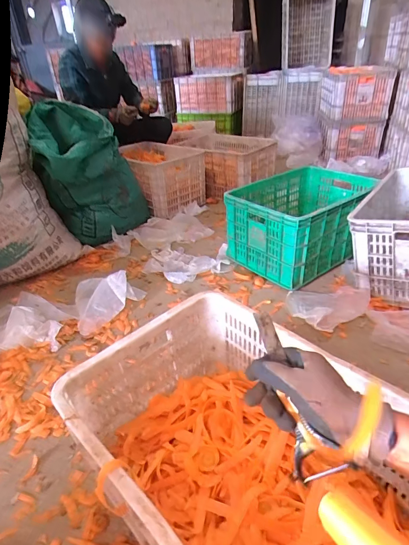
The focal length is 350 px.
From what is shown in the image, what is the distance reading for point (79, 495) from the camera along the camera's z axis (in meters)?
0.655

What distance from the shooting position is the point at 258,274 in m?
1.232

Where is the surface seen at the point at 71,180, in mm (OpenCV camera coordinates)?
(-497, -345, 1290)

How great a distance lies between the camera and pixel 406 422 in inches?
12.07

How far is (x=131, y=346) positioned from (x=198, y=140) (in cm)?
183.8

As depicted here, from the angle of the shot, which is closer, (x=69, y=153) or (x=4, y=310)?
(x=4, y=310)

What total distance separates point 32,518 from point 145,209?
126.7 cm

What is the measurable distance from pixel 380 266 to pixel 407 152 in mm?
1190

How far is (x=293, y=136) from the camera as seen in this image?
2.654m

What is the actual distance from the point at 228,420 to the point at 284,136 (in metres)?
2.490

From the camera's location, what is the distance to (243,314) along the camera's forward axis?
0.660 metres

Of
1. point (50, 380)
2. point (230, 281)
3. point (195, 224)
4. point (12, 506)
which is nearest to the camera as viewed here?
point (12, 506)

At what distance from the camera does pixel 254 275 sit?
1.225 metres

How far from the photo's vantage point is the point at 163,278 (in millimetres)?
1242

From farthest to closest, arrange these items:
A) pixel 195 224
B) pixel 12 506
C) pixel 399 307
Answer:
pixel 195 224, pixel 399 307, pixel 12 506

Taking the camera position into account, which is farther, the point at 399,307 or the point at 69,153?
the point at 69,153

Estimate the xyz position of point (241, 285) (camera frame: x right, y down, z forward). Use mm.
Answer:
(127, 45, 1183)

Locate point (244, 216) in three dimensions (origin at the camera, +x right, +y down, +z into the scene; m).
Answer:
(0.136, -0.193, 1.177)

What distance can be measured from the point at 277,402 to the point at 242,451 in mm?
276

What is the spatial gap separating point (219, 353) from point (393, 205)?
965mm

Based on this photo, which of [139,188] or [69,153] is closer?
[69,153]

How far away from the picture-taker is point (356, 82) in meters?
2.074

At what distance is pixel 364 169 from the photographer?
6.996ft
